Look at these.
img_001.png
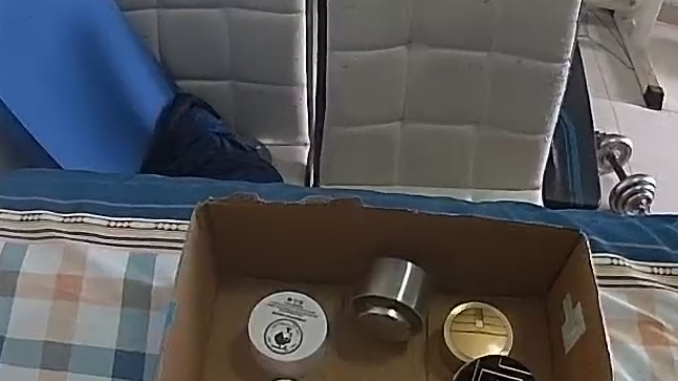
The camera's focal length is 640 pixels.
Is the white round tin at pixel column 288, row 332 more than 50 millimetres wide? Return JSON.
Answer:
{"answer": true}
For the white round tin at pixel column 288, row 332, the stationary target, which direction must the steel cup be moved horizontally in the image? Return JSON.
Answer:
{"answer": "left"}
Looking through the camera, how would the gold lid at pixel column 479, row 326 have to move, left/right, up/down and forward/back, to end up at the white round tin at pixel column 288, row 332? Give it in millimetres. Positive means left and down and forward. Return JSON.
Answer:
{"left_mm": 168, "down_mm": 2, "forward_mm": -19}
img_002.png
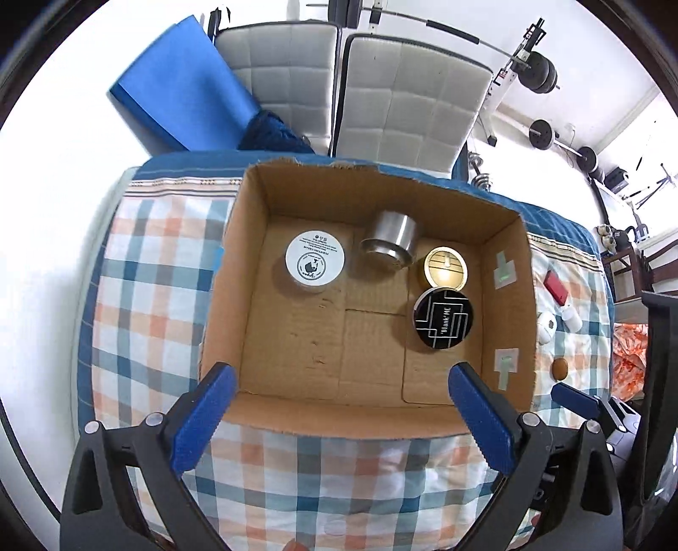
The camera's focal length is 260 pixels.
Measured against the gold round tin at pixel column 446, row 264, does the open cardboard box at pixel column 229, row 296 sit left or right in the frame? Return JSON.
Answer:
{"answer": "left"}
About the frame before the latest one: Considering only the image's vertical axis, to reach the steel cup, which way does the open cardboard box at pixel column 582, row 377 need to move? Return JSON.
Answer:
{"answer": "up"}
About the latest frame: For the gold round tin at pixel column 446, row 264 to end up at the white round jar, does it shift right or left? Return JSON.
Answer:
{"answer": "left"}
